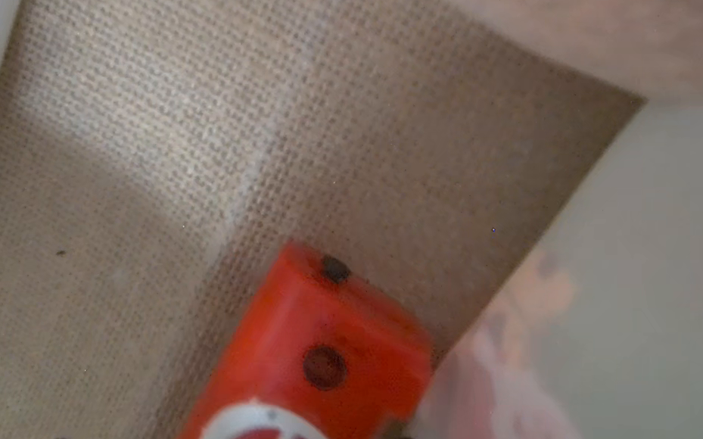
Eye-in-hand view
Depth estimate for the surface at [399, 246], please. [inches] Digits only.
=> 4.8
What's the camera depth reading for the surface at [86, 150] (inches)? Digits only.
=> 4.6
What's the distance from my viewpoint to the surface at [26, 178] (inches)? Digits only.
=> 4.7
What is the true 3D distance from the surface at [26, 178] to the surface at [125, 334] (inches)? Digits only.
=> 1.9
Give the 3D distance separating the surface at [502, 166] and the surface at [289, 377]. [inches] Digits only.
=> 2.4
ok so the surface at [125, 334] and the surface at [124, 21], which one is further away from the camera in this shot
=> surface at [125, 334]
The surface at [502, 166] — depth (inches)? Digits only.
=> 4.7
